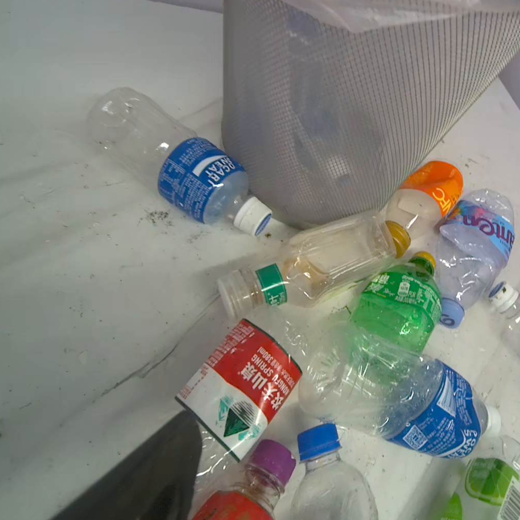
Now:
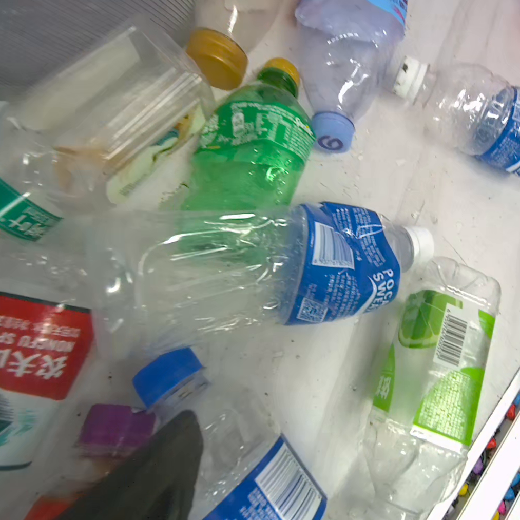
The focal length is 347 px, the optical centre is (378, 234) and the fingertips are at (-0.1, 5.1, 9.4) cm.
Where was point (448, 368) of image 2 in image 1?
out of view
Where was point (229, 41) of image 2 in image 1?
[405, 233]
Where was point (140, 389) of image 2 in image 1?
[301, 443]
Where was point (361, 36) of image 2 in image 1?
[483, 261]
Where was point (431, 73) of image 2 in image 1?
out of view
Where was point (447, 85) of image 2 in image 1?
out of view
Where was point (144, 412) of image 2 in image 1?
[296, 461]
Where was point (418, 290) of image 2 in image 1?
[488, 456]
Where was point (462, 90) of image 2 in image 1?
out of view
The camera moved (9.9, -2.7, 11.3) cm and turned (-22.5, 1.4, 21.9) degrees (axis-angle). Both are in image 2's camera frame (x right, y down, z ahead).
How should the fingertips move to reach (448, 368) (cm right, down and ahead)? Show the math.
In image 1: out of view, so can't triangulate
Depth by eye ≈ 20.4 cm
Right of the camera ≈ 4.1 cm
Down from the camera ≈ 7.4 cm
Offset = (right, down, depth) − fingertips = (4.1, 7.4, 20.4) − (-0.1, 5.1, 9.4) = (4.2, 2.3, 11.0) cm
Would the fingertips close on that exact spot? no
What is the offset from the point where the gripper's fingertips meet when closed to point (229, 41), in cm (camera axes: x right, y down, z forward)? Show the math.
In image 1: (405, 233)
Lens distortion: small
Corrected for the turn = (405, 233) rotated by (22.5, -1.4, -21.9) degrees = (368, 83)
Disparity in x = 368 − 229 = 139 px
Pixels from centre = 368 − 378 = -10 px
Depth = (focal length × move right − pixels from centre × move ahead) ÷ disparity = (347 × 9.9 − (-10) × 11.3) ÷ 139 = (3435.3 − (-113)) ÷ 139 = 3548.3 ÷ 139 = 25.5 cm
Right of the camera ≈ -10.9 cm
Down from the camera ≈ -13.3 cm
Offset = (right, down, depth) − fingertips = (-10.9, -13.3, 25.5) − (-0.1, 5.1, 9.4) = (-10.8, -18.4, 16.1) cm
Would the fingertips close on that exact spot? no
